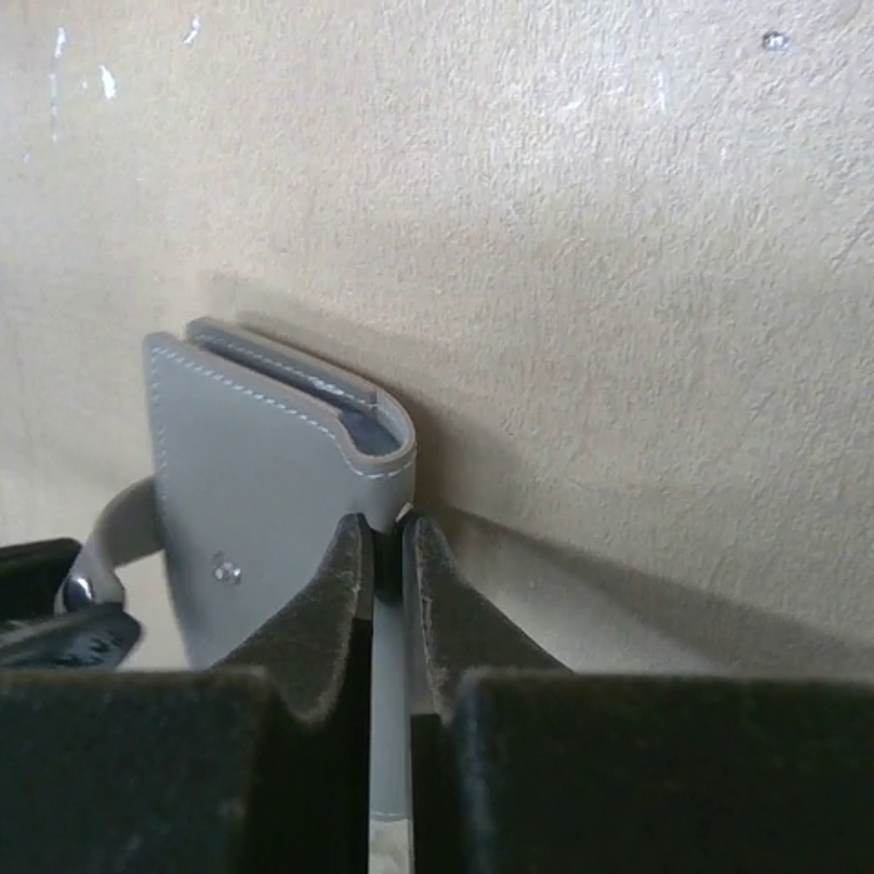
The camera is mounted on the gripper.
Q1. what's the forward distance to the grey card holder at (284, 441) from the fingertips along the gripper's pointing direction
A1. roughly 17 millimetres

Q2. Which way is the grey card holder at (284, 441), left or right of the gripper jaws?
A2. left

